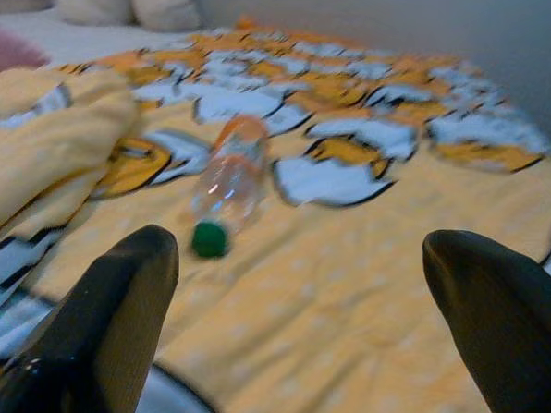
Question: Give the 3D distance separating the surface at (x=400, y=229) and the surface at (x=172, y=261). A rough figure will do.
Answer: roughly 10 in

Question: quick q: the surface at (x=469, y=80) under 20 in from the cam? Write 1 for yes and 0 for no.
Answer: 0

Question: Which sits closer to the camera, the surface at (x=400, y=229) or the surface at (x=20, y=230), in this frame?
Answer: That would be the surface at (x=20, y=230).

Question: Looking at this photo, is the surface at (x=217, y=344) or the surface at (x=172, y=261) farther from where the picture was taken?
Answer: The surface at (x=217, y=344) is the more distant one.

Question: Please tell me the depth of the surface at (x=300, y=54) as seen from the camera. A rough figure will do.
Answer: It's 38 in away.

Question: What depth does the camera see the surface at (x=11, y=255) at? A rough figure will do.
Answer: Roughly 10 in.

Question: Kindly provide the distance between the surface at (x=469, y=80) and the surface at (x=11, y=255). A rough figure will do.
Answer: The distance is about 35 in.

